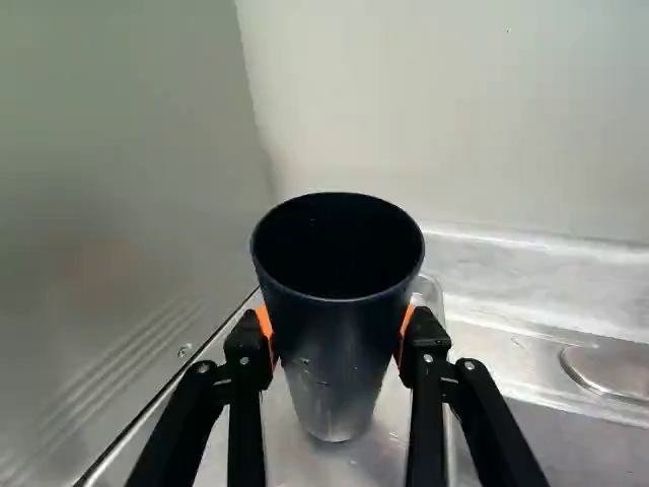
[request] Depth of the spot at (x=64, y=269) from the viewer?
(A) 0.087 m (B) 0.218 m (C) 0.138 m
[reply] C
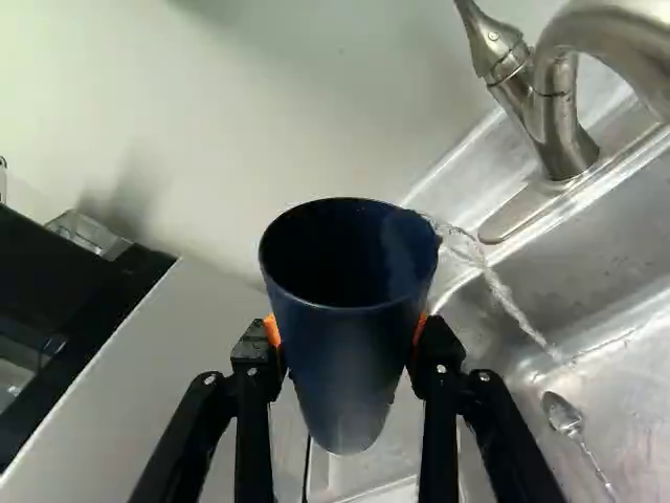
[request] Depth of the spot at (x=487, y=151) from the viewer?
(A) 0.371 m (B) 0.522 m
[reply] A
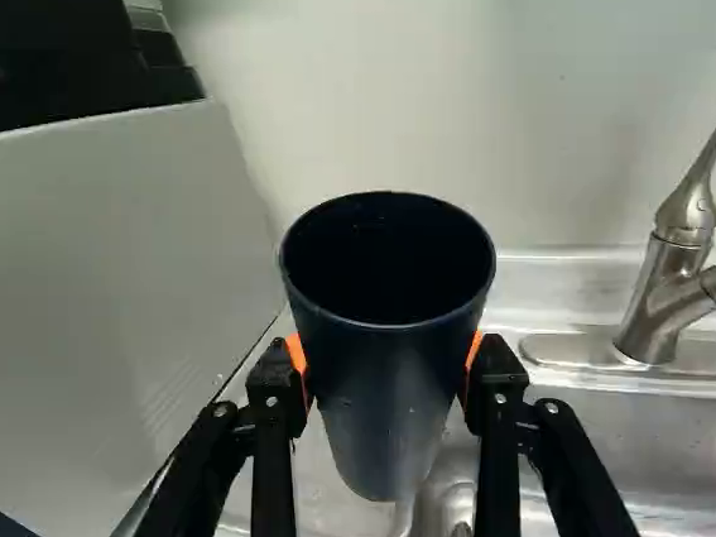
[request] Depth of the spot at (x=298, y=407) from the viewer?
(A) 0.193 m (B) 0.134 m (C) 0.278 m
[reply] B
